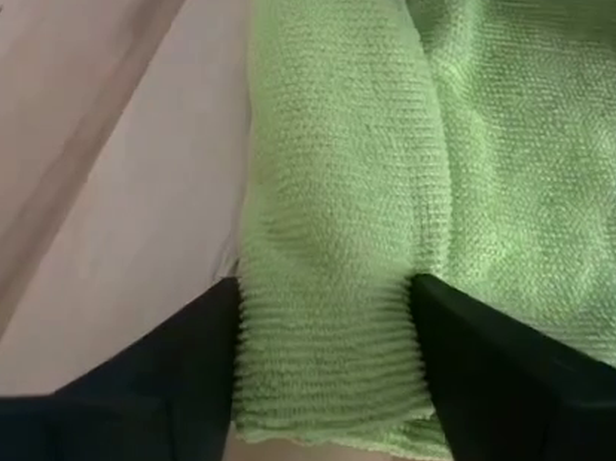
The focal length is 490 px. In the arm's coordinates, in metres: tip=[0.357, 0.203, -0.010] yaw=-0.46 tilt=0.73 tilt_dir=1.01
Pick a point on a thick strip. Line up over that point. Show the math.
Thick strip: pixel (339, 213)
Where the gripper would land: (326, 296)
Gap right in the image: about 0.002 m
Gap up in the image: about 0.018 m
Image right, in the arm's axes = (cos(yaw), sin(yaw)) = (cos(-0.46), sin(-0.46)) = (0.896, -0.444)
Image up, in the arm's axes = (-sin(yaw), cos(yaw)) = (0.444, 0.896)
Move = gap right * image right + gap up * image up = 0.002 * (0.896, -0.444) + 0.018 * (0.444, 0.896) = (0.010, 0.015) m
Target = tip + move = (0.357, 0.203) + (0.010, 0.015) = (0.367, 0.218) m
Length of the move = sqrt(0.010^2 + 0.015^2) = 0.018 m
Lined up already (within 0.02 m)? 0.018 < 0.02, so yes
